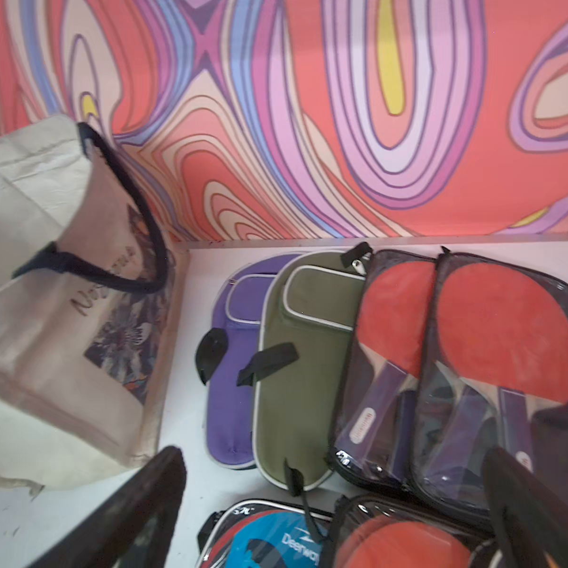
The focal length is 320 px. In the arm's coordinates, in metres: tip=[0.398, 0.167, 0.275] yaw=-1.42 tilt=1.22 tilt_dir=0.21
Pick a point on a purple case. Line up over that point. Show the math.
Purple case: at (237, 306)
Spot straight below the gripper: (371, 550)
Error right in the image ≈ -0.170 m
Error up in the image ≈ 0.257 m
Image right, in the arm's axes = (cos(yaw), sin(yaw)) = (cos(-1.42), sin(-1.42)) = (0.150, -0.989)
Image up, in the arm's axes = (-sin(yaw), cos(yaw)) = (0.989, 0.150)
Move = error right · image right + error up · image up = -0.170 · (0.150, -0.989) + 0.257 · (0.989, 0.150) = (0.229, 0.207) m
New position = tip + move = (0.398, 0.167) + (0.229, 0.207) = (0.627, 0.374) m
Length of the move = √(0.229² + 0.207²) = 0.309 m
Lined up before the move (within 0.02 m)? 0.309 ≥ 0.02, so no
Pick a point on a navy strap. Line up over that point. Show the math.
Navy strap: at (51, 259)
Spot straight below the gripper: (371, 550)
Error right in the image ≈ -0.218 m
Error up in the image ≈ 0.144 m
Image right, in the arm's axes = (cos(yaw), sin(yaw)) = (cos(-1.42), sin(-1.42)) = (0.150, -0.989)
Image up, in the arm's axes = (-sin(yaw), cos(yaw)) = (0.989, 0.150)
Move = error right · image right + error up · image up = -0.218 · (0.150, -0.989) + 0.144 · (0.989, 0.150) = (0.110, 0.237) m
New position = tip + move = (0.398, 0.167) + (0.110, 0.237) = (0.508, 0.404) m
Length of the move = √(0.110² + 0.237²) = 0.261 m
Lined up before the move (within 0.02 m)? 0.261 ≥ 0.02, so no
